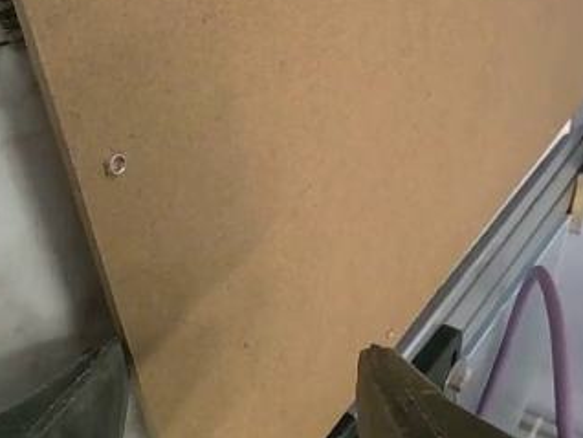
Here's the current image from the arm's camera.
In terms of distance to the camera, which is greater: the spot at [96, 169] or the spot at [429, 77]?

the spot at [429, 77]

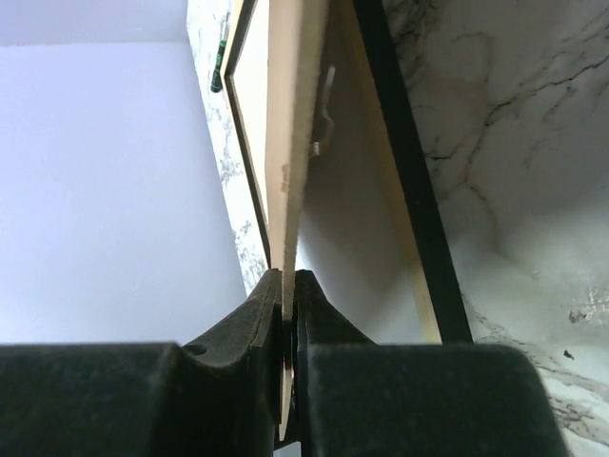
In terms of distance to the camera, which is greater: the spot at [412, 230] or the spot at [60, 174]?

the spot at [60, 174]

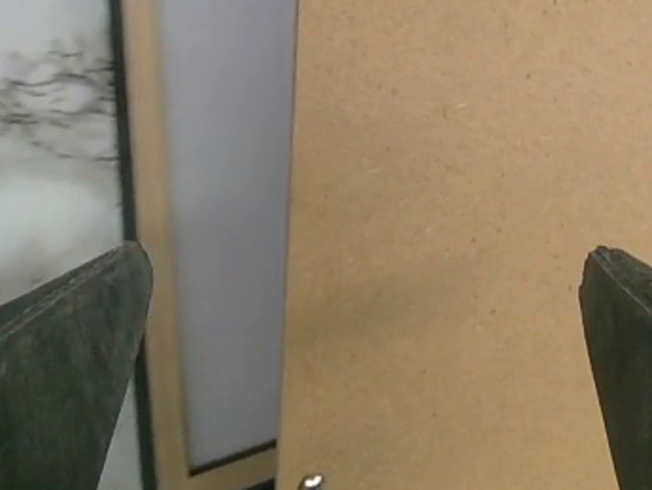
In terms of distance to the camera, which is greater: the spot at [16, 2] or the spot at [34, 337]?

the spot at [16, 2]

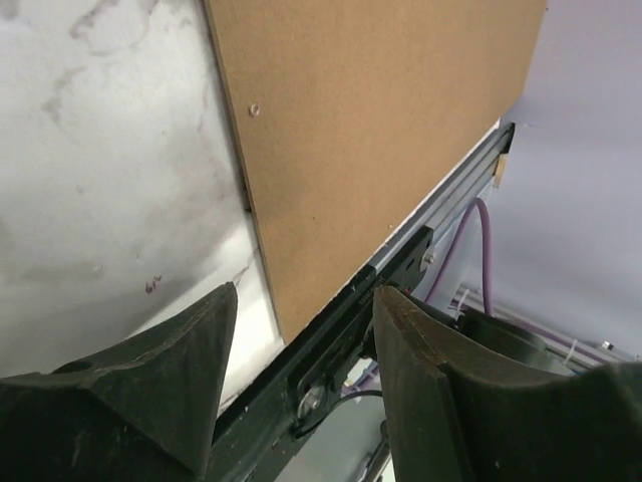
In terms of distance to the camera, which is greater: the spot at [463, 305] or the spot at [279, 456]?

the spot at [463, 305]

